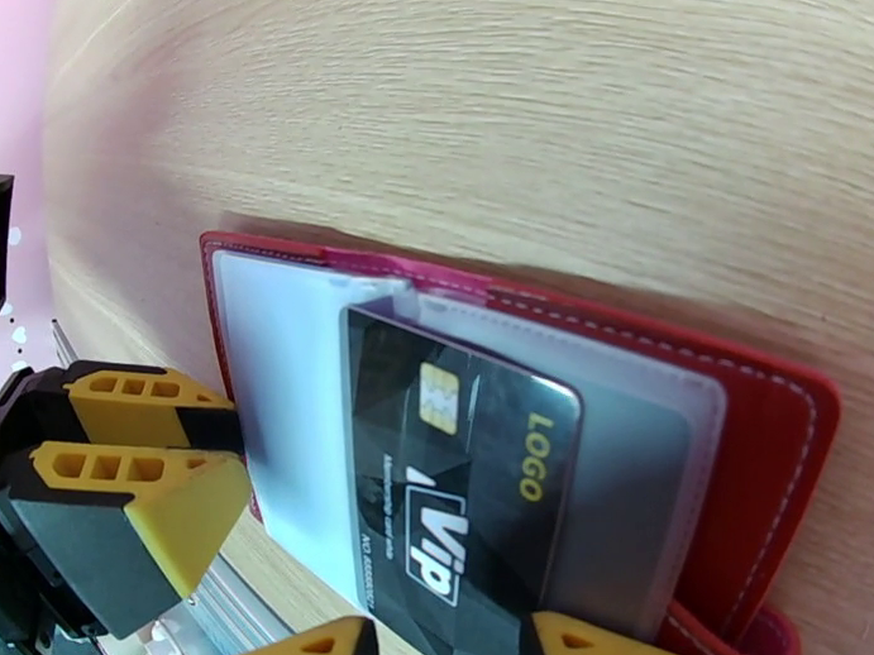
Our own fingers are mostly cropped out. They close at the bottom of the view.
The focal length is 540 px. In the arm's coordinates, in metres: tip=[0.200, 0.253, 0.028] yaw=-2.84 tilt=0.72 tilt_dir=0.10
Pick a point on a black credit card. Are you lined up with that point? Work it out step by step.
Black credit card: pixel (463, 436)
Spot straight below the gripper: (495, 605)
Offset right in the image ≈ -0.008 m
Offset up in the image ≈ 0.035 m
Image right, in the arm's axes = (cos(yaw), sin(yaw)) = (cos(-2.84), sin(-2.84)) = (-0.955, -0.297)
Image up, in the arm's axes = (-sin(yaw), cos(yaw)) = (0.297, -0.955)
Move = offset right × image right + offset up × image up = -0.008 × (-0.955, -0.297) + 0.035 × (0.297, -0.955) = (0.018, -0.031) m
Target = tip + move = (0.200, 0.253) + (0.018, -0.031) = (0.218, 0.222) m
Distance to move = √(0.018² + (-0.031)²) = 0.036 m
Lined up (within 0.02 m)? 0.036 ≥ 0.02, so no
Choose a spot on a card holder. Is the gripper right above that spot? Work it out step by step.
Card holder: pixel (779, 425)
Spot straight below the gripper: (495, 605)
Offset right in the image ≈ 0.042 m
Offset up in the image ≈ 0.049 m
Image right, in the arm's axes = (cos(yaw), sin(yaw)) = (cos(-2.84), sin(-2.84)) = (-0.955, -0.297)
Image up, in the arm's axes = (-sin(yaw), cos(yaw)) = (0.297, -0.955)
Move = offset right × image right + offset up × image up = 0.042 × (-0.955, -0.297) + 0.049 × (0.297, -0.955) = (-0.026, -0.059) m
Target = tip + move = (0.200, 0.253) + (-0.026, -0.059) = (0.174, 0.194) m
Distance to move = √((-0.026)² + (-0.059)²) = 0.064 m
Lined up (within 0.02 m)? 0.064 ≥ 0.02, so no
